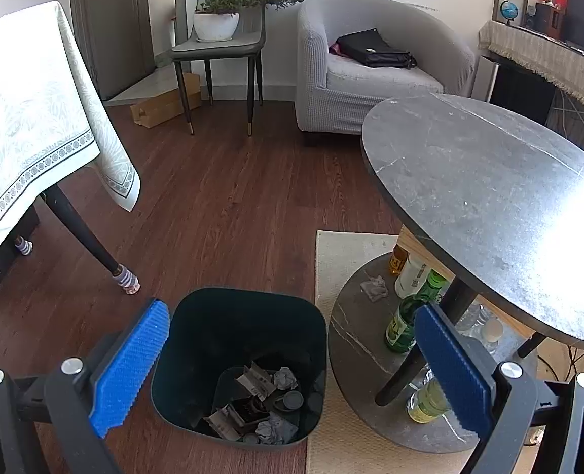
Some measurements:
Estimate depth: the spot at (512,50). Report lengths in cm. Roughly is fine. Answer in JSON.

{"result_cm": 106}

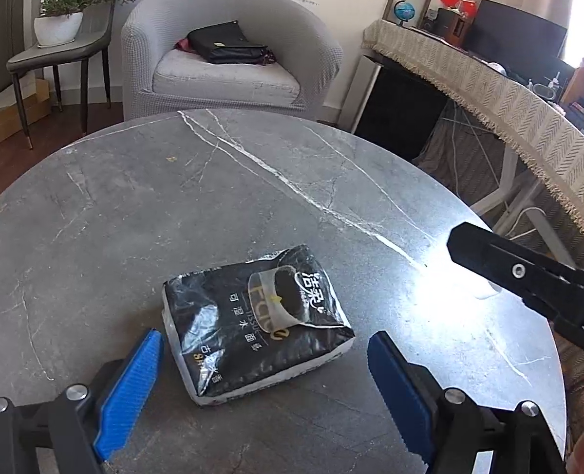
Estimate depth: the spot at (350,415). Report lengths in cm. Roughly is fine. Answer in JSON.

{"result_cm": 12}

